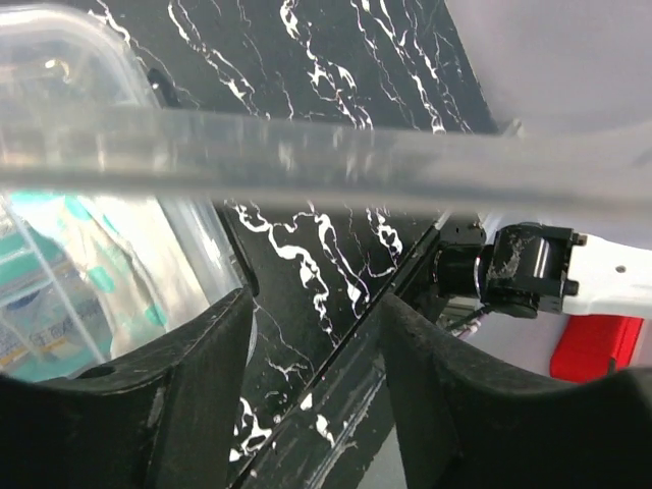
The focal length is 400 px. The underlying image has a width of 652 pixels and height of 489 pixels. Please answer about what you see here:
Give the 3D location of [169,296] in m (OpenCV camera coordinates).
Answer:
(-0.060, 0.020, 0.161)

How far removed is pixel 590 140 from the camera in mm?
552

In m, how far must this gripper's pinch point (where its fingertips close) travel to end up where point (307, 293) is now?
0.214

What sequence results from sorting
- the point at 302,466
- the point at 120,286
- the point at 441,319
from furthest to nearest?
1. the point at 441,319
2. the point at 302,466
3. the point at 120,286

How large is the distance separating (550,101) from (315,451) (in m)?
0.538

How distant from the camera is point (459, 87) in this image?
51.3 cm

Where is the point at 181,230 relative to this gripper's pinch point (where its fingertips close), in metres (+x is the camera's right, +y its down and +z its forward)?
(-0.055, -0.026, 0.015)

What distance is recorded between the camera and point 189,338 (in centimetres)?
9.4

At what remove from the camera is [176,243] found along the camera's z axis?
0.163 metres

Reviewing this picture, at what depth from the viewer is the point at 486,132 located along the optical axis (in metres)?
0.554

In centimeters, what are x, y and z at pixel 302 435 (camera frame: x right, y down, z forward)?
(-1.5, 17.0, 35.8)

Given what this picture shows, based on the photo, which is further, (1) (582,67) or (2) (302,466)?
(1) (582,67)

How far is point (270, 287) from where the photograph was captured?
1.109ft

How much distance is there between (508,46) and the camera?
1.719ft

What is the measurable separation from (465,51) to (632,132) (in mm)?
242

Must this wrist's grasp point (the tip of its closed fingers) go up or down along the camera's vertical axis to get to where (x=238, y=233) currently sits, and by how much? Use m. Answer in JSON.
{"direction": "up", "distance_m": 0.030}

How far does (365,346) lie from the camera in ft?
1.334

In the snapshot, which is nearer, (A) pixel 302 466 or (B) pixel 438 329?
(B) pixel 438 329

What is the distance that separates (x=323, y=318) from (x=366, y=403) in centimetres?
10.9

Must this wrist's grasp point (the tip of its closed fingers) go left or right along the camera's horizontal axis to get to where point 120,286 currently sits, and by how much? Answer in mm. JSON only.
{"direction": "left", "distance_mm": 73}

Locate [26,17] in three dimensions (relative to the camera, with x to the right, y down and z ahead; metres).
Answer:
(-0.095, -0.075, 0.129)

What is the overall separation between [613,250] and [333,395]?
280mm

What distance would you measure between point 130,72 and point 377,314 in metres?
0.329

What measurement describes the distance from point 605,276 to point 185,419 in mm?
374

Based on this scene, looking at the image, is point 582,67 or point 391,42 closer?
point 391,42

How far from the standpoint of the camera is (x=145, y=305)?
15.6cm

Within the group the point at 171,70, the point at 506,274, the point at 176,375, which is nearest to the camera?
the point at 176,375
